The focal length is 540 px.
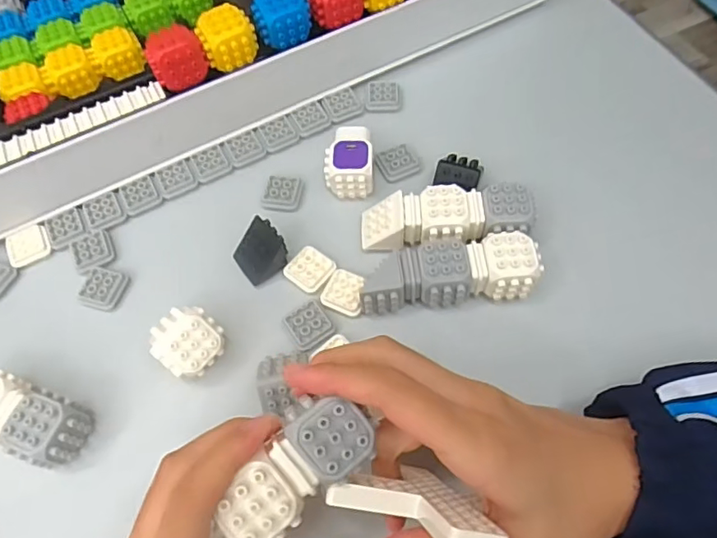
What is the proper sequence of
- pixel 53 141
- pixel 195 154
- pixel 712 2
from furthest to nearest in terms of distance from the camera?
pixel 712 2
pixel 195 154
pixel 53 141

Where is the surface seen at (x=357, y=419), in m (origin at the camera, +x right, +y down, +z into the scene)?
(-0.001, 0.062, 0.223)

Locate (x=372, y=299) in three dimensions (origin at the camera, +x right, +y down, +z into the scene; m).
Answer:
(0.009, 0.018, 0.326)

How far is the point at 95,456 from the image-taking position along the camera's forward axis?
1.039ft

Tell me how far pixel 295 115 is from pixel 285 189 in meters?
0.071

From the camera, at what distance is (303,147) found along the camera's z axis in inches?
16.38

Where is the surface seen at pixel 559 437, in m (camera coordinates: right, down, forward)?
(0.087, 0.073, 0.234)

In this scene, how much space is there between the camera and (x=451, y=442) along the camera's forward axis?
0.210 m

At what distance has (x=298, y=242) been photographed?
38.0 centimetres

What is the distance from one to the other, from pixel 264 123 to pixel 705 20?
55.83 inches

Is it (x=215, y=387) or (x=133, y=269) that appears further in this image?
(x=133, y=269)

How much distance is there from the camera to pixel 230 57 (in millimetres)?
374

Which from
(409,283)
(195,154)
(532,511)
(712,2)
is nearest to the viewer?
(532,511)

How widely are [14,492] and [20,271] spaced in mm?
148

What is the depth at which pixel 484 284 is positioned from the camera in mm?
327

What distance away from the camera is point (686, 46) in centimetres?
133.4

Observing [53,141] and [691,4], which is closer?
[53,141]

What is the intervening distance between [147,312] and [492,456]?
24.7 cm

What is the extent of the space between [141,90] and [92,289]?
5.72 inches

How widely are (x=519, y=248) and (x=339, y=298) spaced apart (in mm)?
115

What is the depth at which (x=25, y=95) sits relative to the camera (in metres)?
0.404

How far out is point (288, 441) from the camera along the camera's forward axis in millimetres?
222

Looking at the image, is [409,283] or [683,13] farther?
[683,13]
